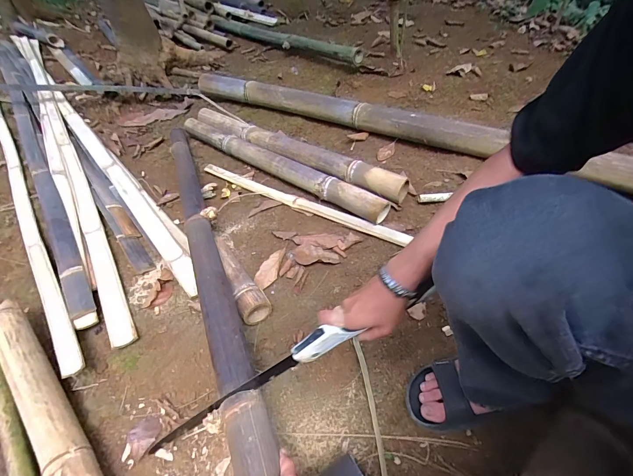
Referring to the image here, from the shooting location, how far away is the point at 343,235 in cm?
86.6

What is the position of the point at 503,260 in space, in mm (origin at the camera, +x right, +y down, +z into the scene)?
(125, 15, 217)

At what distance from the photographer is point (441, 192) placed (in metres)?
0.90

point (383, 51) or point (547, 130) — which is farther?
point (383, 51)

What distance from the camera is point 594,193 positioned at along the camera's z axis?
8.42 inches

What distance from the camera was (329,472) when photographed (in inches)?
17.62

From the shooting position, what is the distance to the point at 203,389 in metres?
0.64

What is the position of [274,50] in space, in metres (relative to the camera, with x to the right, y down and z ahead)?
(-0.225, -0.994, 1.726)

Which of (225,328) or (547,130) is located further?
(225,328)

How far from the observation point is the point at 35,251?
859mm

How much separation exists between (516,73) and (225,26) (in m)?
1.66

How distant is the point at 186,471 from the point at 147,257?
0.51m

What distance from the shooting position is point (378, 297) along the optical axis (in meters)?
0.43

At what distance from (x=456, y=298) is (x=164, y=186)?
110.3cm

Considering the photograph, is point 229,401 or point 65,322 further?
point 65,322

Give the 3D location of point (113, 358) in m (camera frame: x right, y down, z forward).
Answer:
(-0.426, 0.252, 0.682)

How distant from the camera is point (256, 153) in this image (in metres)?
1.08

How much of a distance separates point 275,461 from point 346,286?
0.40 metres

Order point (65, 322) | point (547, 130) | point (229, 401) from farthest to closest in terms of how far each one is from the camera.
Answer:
point (65, 322), point (229, 401), point (547, 130)

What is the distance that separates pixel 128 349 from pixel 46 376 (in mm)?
136

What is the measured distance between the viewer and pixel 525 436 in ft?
1.64

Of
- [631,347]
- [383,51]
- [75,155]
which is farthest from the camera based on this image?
[383,51]

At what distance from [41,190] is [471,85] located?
1600mm
